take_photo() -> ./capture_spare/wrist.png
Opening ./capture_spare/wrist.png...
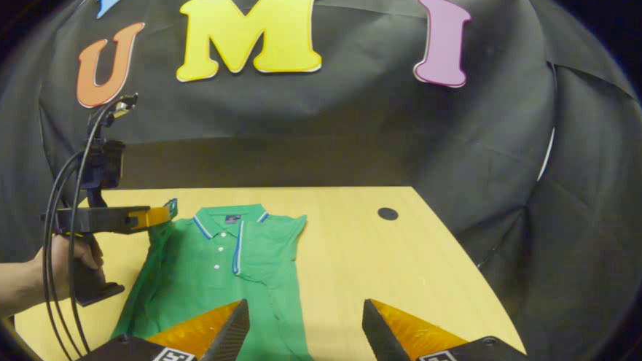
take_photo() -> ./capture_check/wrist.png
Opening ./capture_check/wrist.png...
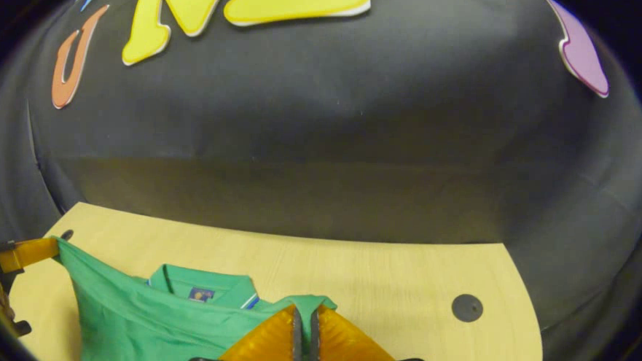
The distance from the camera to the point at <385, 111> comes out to 21.2cm.
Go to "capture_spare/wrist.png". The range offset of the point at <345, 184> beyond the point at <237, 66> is 23.5cm.
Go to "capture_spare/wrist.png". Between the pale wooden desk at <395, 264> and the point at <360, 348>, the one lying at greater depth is the pale wooden desk at <395, 264>.
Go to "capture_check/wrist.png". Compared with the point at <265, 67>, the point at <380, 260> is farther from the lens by 13.2cm.
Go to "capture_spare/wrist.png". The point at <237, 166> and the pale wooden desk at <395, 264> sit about 46.7cm from each other.
